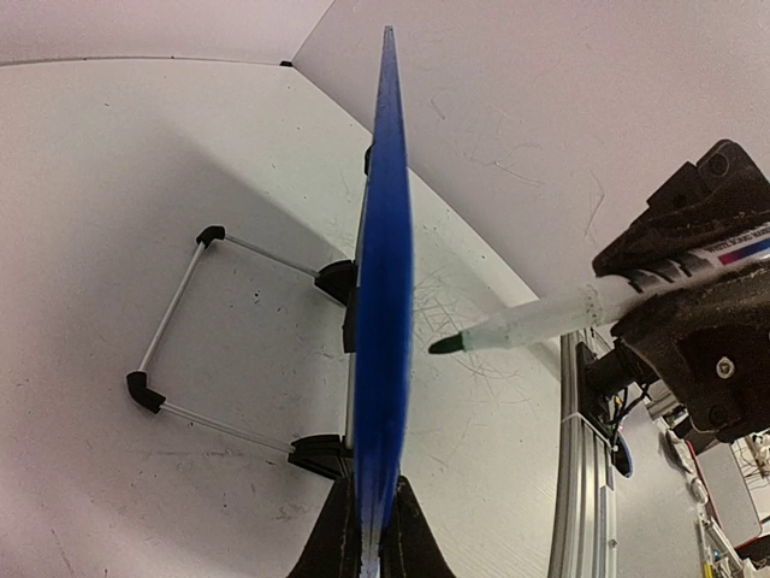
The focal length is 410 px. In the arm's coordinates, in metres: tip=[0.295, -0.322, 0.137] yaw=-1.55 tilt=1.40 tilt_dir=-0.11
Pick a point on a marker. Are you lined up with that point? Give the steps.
Marker: pixel (597, 304)
Spot straight below the gripper: (218, 561)
Error right in the image ≈ 0.006 m
Error up in the image ≈ 0.013 m
Image right, in the arm's axes = (cos(yaw), sin(yaw)) = (cos(-1.55), sin(-1.55)) = (0.021, -1.000)
Image up, in the arm's axes = (-sin(yaw), cos(yaw)) = (1.000, 0.021)
Move = error right × image right + error up × image up = 0.006 × (0.021, -1.000) + 0.013 × (1.000, 0.021) = (0.013, -0.006) m
Goal = tip + move = (0.295, -0.322) + (0.013, -0.006) = (0.308, -0.328) m
Length of the move = √(0.013² + (-0.006)²) = 0.014 m
Lined up (within 0.02 m)? 0.014 < 0.02, so yes
